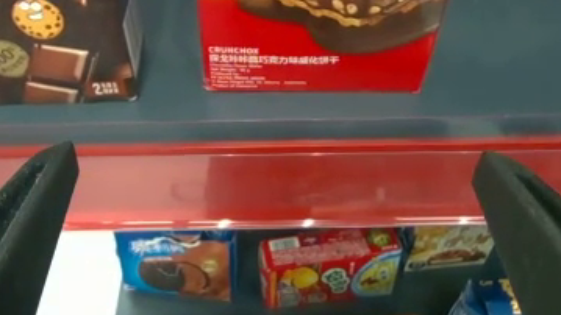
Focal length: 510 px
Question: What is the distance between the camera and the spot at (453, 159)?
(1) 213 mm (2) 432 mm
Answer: 1

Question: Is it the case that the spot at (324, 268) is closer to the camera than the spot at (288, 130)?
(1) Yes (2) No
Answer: 2

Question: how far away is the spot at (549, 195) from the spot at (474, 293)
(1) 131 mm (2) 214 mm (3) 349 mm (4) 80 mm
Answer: 3

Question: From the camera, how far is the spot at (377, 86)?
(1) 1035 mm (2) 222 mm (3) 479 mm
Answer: 2

